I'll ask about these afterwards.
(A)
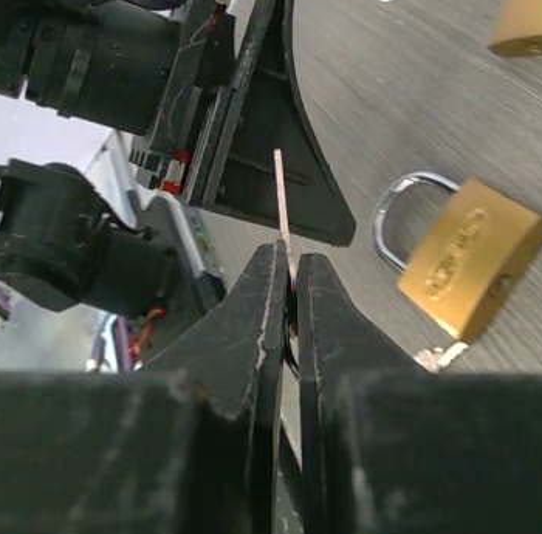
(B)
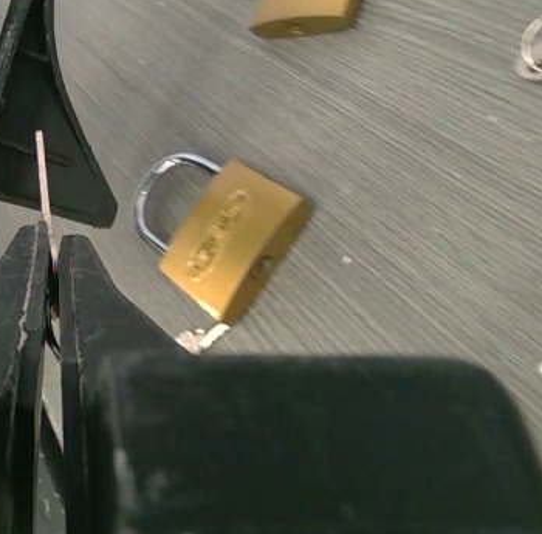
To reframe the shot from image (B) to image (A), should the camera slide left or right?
Left.
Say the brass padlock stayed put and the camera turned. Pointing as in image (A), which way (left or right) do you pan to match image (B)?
Right.
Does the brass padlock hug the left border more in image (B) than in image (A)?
Yes.
